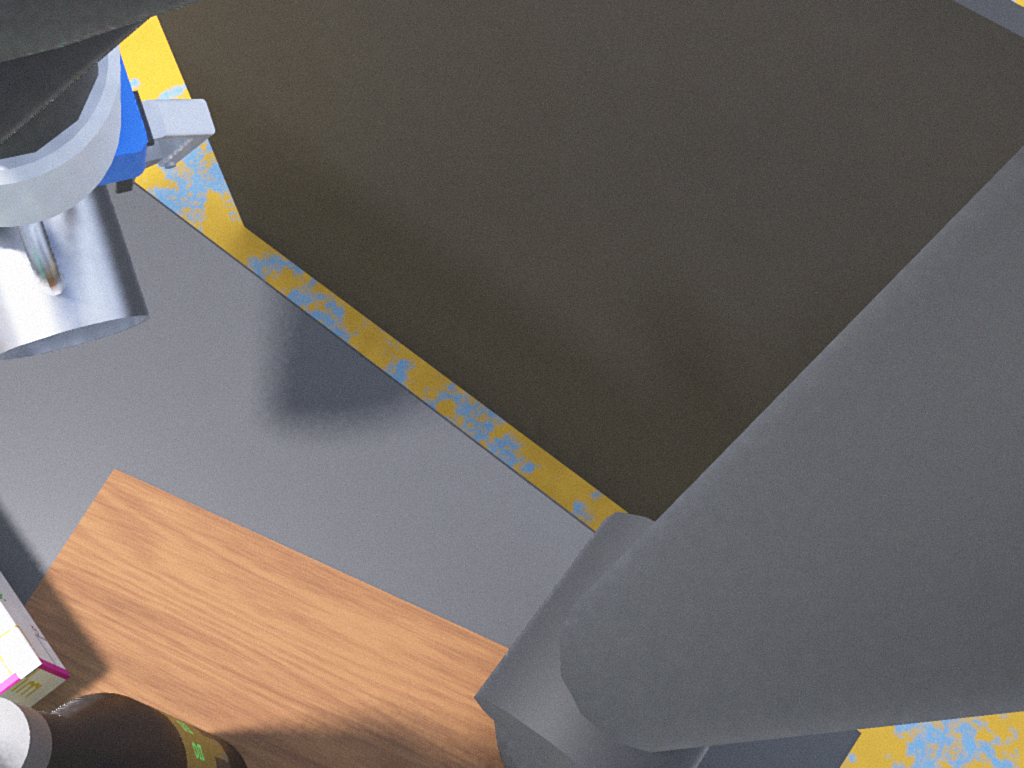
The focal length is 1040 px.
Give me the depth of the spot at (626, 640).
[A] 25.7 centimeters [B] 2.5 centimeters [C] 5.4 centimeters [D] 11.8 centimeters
A
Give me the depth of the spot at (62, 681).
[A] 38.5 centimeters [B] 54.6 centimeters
B
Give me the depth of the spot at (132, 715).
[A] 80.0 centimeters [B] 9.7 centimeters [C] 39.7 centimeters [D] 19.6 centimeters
C
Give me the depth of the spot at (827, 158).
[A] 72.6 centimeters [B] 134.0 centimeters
A
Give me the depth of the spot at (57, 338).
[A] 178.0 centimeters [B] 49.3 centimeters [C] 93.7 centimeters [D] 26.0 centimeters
B
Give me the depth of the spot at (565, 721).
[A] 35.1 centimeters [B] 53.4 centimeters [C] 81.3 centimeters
A
